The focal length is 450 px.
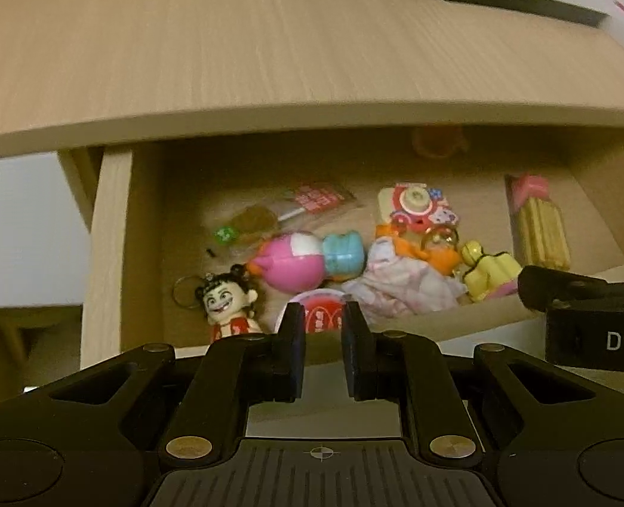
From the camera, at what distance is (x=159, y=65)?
0.206 meters

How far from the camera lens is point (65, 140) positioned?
7.23 inches

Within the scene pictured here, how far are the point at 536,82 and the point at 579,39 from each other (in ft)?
0.394

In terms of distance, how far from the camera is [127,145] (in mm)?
202

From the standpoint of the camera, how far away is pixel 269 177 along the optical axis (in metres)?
0.319

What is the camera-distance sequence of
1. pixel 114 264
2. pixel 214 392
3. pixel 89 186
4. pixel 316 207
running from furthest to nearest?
pixel 316 207, pixel 89 186, pixel 114 264, pixel 214 392

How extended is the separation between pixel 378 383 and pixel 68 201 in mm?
193

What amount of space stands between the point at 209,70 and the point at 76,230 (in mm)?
119

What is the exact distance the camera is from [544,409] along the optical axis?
0.217ft

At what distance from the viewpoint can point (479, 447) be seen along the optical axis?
2.42 inches

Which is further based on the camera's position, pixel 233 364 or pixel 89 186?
pixel 89 186

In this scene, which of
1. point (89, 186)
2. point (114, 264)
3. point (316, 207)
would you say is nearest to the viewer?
point (114, 264)

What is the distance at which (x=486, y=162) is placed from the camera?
35.5 cm

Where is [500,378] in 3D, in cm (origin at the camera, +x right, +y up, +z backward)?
(3.6, -2.5, -7.8)

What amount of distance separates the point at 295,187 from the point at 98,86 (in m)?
0.159

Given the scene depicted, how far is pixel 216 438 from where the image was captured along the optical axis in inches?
2.56

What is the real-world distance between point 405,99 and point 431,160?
148 mm

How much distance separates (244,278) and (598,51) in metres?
0.327

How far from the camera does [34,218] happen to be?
0.216 metres

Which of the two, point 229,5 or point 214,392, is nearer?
point 214,392

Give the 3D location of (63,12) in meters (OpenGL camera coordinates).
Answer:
(-0.172, 0.160, -0.237)

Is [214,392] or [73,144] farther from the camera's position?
[73,144]

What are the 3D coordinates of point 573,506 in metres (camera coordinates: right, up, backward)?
(0.034, -0.035, -0.045)
